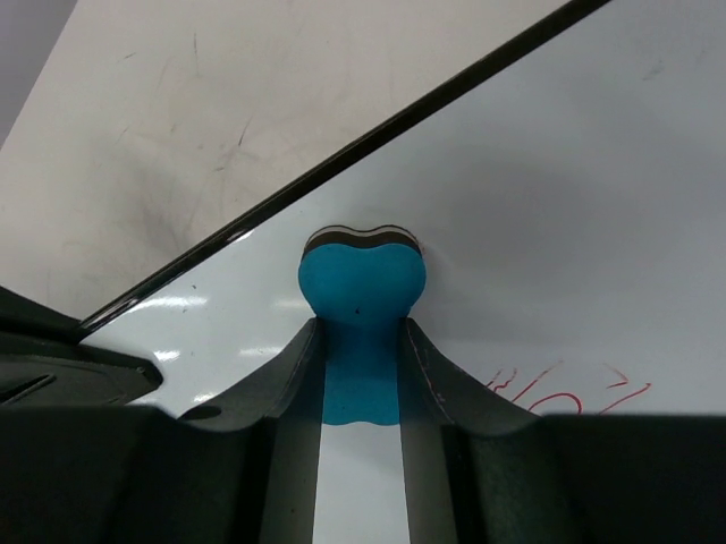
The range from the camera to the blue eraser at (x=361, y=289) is 13.8 cm.
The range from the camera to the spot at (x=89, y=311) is 37.7 cm.
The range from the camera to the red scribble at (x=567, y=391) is 18.0 cm.
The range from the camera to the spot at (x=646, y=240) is 15.2 cm.
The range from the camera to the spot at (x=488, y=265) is 15.6 cm.
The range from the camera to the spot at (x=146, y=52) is 39.0 cm.
